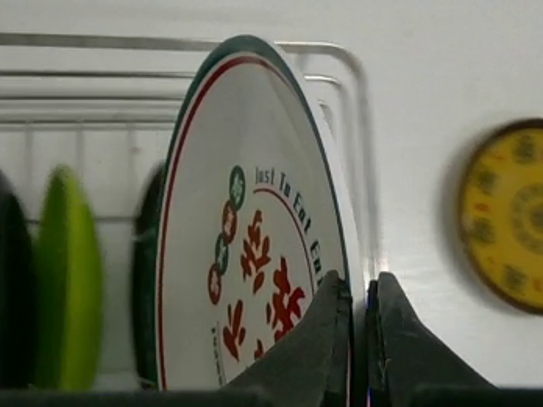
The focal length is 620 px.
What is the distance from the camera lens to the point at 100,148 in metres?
0.419

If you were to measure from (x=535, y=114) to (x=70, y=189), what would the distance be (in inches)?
13.90

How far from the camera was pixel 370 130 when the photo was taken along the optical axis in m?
0.447

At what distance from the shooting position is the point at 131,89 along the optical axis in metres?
0.428

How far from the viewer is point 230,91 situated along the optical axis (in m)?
0.199

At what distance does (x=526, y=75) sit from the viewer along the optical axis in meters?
0.473

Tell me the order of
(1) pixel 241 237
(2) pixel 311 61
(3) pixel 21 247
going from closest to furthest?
(1) pixel 241 237 → (3) pixel 21 247 → (2) pixel 311 61

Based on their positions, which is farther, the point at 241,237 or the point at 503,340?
the point at 503,340

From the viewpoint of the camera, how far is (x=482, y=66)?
46.9cm

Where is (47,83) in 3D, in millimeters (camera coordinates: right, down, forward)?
(-144, -78, 421)

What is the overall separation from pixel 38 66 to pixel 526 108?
0.358 m

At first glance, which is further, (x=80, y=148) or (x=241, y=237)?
(x=80, y=148)

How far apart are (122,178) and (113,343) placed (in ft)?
0.344

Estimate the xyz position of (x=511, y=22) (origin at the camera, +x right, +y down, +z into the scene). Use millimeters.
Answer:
(196, -149, 479)

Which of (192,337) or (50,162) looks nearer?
(192,337)

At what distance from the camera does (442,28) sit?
0.469 metres

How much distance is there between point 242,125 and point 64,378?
135mm

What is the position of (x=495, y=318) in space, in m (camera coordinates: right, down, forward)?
(0.165, 0.086, 0.437)

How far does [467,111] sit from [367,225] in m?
0.123

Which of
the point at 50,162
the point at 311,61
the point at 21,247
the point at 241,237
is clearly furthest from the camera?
the point at 311,61

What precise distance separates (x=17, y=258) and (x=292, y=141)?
0.172m

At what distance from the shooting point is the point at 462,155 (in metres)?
0.455

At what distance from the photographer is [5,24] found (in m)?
0.424
